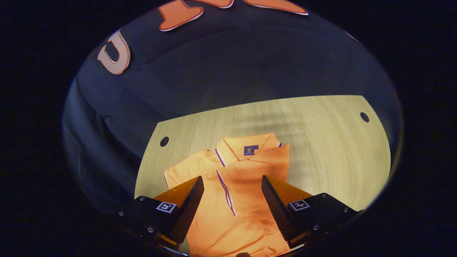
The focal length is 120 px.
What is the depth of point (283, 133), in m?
0.30
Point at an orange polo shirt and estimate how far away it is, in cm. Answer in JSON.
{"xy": [259, 150], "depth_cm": 28.3}
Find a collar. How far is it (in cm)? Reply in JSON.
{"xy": [230, 146], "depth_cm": 31.8}
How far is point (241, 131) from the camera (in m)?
0.35
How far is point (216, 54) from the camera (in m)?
0.23
